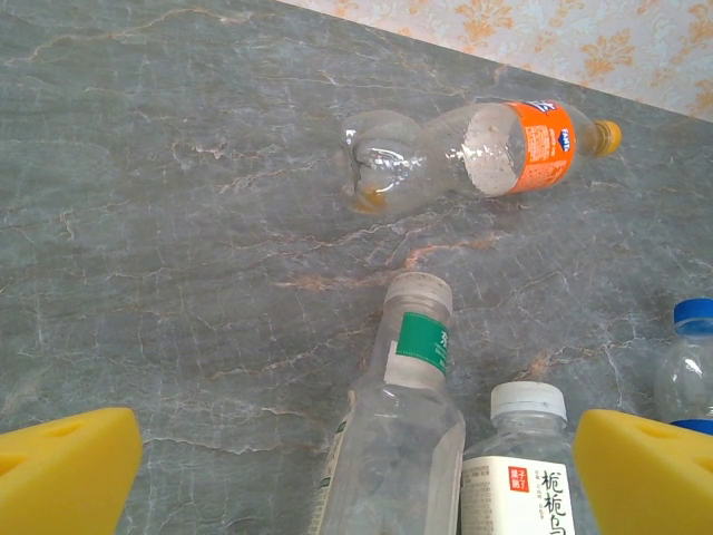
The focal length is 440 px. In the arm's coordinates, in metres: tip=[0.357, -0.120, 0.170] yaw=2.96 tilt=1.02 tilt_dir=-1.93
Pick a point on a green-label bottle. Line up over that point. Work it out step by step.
Green-label bottle: pixel (398, 414)
Going straight down, the gripper lands at: (276, 490)
Error right in the picture ≈ 0.045 m
Error up in the picture ≈ 0.027 m
Picture right, in the arm's axes = (cos(yaw), sin(yaw)) = (cos(2.96), sin(2.96)) = (-0.984, 0.181)
Picture up, in the arm's axes = (-sin(yaw), cos(yaw)) = (-0.181, -0.984)
Move = error right · picture right + error up · picture up = 0.045 · (-0.984, 0.181) + 0.027 · (-0.181, -0.984) = (-0.049, -0.018) m
Target = tip + move = (0.357, -0.120) + (-0.049, -0.018) = (0.308, -0.138) m
Distance to move = √((-0.049)² + (-0.018)²) = 0.052 m
Lined up already (within 0.02 m)? 0.052 ≥ 0.02, so no
